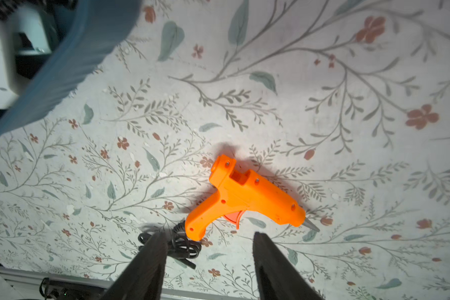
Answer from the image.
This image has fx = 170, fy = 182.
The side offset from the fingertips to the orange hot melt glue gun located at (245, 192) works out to 4 centimetres right.
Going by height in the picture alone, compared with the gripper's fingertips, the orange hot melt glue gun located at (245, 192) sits higher.
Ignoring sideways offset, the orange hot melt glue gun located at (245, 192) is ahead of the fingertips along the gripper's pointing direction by 7 centimetres.
